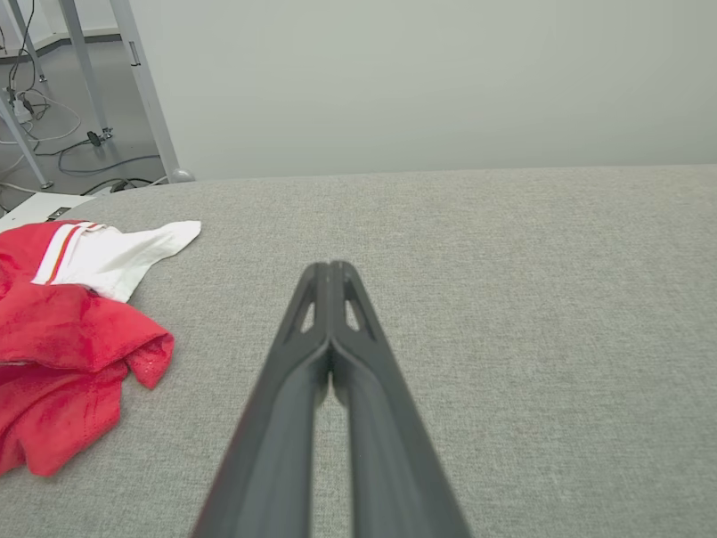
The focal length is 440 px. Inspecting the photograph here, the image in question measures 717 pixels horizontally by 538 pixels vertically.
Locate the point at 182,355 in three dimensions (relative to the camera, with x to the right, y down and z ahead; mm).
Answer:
(-113, 56, 270)

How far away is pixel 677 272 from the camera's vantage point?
0.315 meters

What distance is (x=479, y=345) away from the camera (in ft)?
0.892

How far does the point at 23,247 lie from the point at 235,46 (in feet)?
1.370

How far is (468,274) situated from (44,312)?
26.6 centimetres

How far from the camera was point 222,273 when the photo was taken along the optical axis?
32.7cm

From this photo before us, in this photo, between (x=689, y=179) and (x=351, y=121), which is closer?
(x=689, y=179)

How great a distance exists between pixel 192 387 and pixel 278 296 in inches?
3.35

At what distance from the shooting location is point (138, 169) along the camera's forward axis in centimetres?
125.7

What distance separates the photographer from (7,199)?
1.124 m

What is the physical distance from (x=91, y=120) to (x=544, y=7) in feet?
5.369

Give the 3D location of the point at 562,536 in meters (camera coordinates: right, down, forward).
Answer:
(0.088, 0.117, 0.201)

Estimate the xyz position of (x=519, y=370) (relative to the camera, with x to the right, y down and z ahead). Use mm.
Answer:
(90, 57, 259)

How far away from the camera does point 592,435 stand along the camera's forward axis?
23.2cm

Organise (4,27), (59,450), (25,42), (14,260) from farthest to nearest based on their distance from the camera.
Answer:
(4,27)
(25,42)
(14,260)
(59,450)

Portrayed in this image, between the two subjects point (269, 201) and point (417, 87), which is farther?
point (417, 87)

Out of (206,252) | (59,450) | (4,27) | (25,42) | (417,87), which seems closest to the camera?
(59,450)

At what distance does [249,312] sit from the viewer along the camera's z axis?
29.6cm

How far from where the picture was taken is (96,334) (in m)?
0.247

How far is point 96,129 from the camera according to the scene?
1469mm

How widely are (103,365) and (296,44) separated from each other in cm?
49.4

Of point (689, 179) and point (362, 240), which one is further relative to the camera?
point (689, 179)

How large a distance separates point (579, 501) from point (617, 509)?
16 mm
